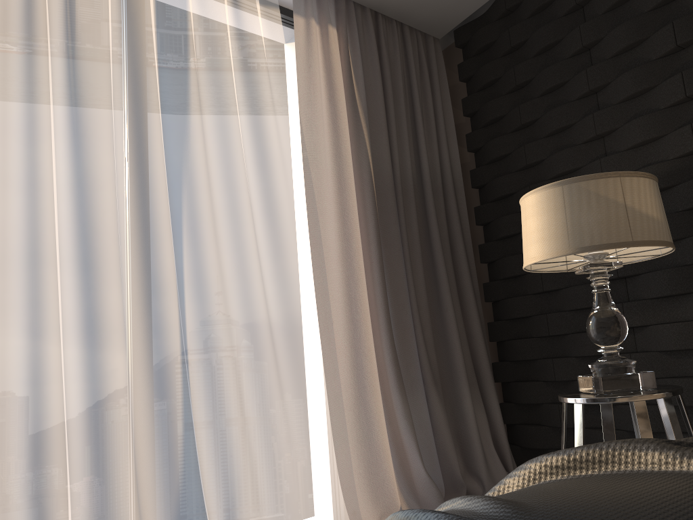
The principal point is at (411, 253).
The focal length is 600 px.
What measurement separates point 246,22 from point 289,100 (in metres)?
0.36

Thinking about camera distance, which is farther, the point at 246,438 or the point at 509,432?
the point at 509,432

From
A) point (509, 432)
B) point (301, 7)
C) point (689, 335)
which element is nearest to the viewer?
point (689, 335)

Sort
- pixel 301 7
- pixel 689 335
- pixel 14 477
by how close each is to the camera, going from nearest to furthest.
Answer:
1. pixel 14 477
2. pixel 689 335
3. pixel 301 7

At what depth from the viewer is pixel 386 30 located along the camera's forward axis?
3.06 meters

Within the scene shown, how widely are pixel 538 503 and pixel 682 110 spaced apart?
1989mm

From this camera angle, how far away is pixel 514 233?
9.38 ft

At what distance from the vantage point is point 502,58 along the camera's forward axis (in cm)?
297

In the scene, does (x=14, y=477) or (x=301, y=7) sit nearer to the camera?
(x=14, y=477)

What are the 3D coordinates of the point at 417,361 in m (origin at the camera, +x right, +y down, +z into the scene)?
(0.03, 0.48, 2.65)

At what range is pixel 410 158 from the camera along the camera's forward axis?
9.74ft

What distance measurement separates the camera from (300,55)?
2.64 m

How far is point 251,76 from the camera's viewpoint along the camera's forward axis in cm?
247

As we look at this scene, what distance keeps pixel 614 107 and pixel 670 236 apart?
85 centimetres

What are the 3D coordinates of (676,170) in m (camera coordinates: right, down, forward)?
(0.98, -0.31, 2.20)

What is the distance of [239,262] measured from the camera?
7.45ft

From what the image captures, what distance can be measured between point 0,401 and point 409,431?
1.42 metres

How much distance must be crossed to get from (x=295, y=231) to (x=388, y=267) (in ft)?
1.57

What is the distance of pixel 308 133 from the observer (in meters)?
2.58

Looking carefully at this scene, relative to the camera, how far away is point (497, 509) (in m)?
0.60

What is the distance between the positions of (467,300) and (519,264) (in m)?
0.33

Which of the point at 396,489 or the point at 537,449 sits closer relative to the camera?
the point at 396,489

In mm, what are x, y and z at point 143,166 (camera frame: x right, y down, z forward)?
(-932, -303, 2071)
